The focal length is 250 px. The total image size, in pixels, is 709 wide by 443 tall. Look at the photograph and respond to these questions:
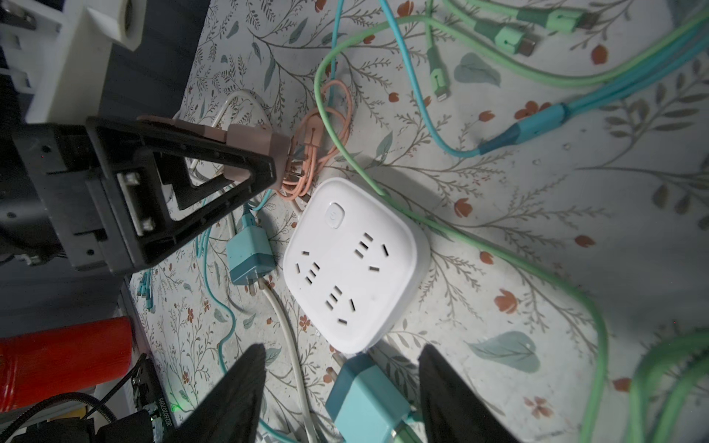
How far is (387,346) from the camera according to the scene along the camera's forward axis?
0.18m

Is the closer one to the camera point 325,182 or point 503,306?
point 503,306

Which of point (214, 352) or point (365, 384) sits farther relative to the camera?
point (214, 352)

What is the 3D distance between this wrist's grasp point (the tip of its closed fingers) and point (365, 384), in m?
0.08

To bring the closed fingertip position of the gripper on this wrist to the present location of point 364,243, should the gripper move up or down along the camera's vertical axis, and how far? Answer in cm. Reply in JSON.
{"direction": "up", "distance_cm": 3.3}

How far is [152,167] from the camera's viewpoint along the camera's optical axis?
12.0cm

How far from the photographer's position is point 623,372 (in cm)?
11.3

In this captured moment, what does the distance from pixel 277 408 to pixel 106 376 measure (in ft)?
1.39

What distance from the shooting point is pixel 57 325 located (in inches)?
19.77

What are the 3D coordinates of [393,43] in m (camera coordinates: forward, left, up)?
(0.201, -0.041, 0.131)

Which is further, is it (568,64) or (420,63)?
(420,63)

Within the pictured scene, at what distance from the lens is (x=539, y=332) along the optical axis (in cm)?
13.1

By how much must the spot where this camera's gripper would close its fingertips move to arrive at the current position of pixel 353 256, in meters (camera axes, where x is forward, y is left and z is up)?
(0.073, -0.009, 0.025)

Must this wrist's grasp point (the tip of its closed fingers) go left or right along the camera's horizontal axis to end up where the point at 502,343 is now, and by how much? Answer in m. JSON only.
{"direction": "right", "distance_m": 0.092}

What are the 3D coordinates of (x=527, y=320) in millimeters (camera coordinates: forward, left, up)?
(134, -100, -54)

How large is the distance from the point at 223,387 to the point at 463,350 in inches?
5.42

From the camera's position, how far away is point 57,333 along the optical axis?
42.1cm

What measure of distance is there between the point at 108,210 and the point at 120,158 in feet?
0.07

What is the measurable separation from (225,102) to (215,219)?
0.27 meters

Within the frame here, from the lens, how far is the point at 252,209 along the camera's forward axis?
286 millimetres

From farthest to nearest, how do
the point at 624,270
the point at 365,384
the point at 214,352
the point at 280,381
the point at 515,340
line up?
the point at 214,352 → the point at 280,381 → the point at 365,384 → the point at 515,340 → the point at 624,270

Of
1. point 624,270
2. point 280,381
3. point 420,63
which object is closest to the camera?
point 624,270

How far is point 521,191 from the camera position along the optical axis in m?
0.14

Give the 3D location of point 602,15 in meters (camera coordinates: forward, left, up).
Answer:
(0.128, -0.135, 0.097)

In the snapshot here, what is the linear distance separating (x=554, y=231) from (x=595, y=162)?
37 millimetres

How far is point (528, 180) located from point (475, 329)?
3.42 inches

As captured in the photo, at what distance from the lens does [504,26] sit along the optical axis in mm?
146
